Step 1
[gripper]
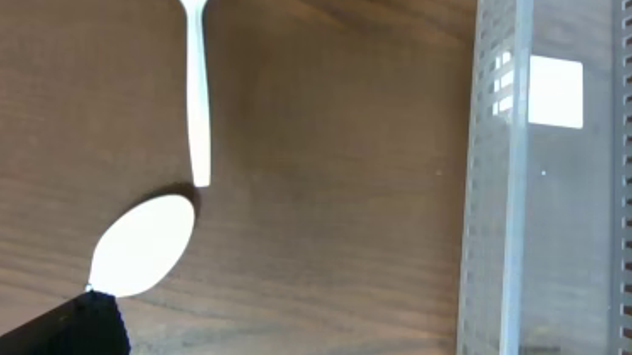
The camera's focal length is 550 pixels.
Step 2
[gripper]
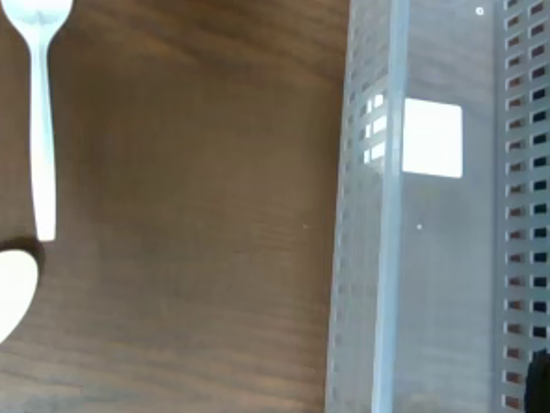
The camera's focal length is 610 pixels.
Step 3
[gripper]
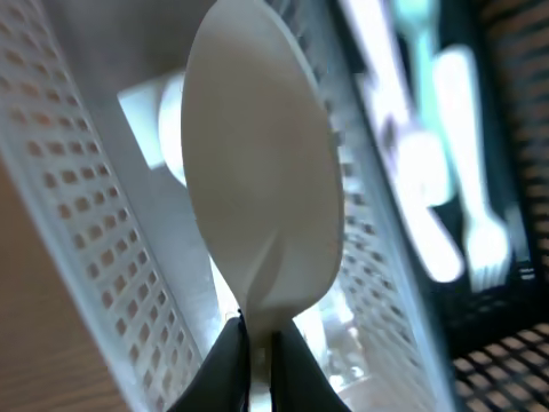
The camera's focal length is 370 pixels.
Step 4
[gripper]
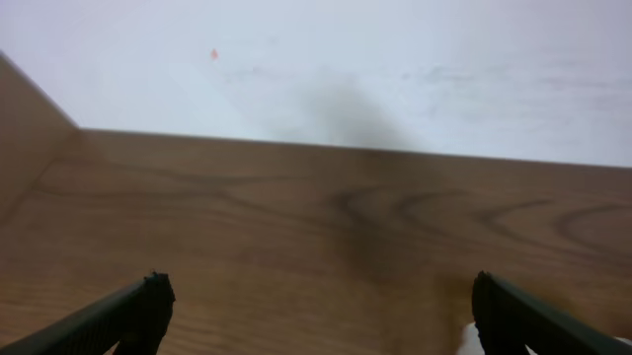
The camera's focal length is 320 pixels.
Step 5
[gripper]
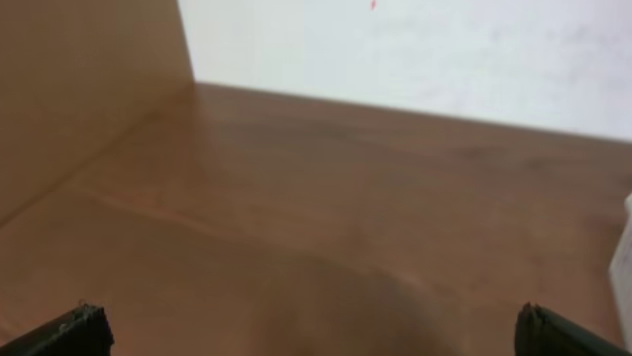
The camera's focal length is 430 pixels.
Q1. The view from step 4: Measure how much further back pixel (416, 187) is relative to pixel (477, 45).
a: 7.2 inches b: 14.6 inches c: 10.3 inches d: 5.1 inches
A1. d

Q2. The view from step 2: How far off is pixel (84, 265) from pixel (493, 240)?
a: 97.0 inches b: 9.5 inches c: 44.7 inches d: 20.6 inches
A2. b

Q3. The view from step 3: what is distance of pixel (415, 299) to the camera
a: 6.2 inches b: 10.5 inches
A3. a

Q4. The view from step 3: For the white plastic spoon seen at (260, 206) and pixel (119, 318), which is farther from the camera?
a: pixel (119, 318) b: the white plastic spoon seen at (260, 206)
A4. a

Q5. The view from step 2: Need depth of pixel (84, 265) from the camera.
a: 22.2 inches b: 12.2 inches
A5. b

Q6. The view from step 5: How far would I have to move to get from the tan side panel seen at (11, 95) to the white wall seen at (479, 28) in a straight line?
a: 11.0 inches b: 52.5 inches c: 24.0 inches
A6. c

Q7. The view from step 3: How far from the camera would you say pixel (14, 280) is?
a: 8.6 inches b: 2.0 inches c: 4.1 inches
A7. a

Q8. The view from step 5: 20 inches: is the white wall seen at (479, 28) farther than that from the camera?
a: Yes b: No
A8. a

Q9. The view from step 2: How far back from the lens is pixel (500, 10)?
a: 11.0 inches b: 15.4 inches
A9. b

